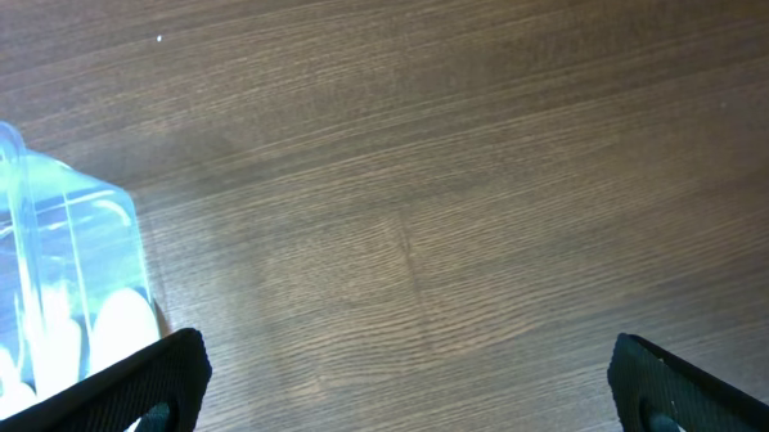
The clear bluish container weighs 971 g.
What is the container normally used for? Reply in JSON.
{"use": "holding or storing small items"}
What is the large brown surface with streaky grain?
It is a wooden or wood-look surface, such as a tabletop.
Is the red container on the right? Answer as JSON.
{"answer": "No, the container is light blue and on the left"}
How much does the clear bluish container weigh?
The clear bluish container weighs 971 g.
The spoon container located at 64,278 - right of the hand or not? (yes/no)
No
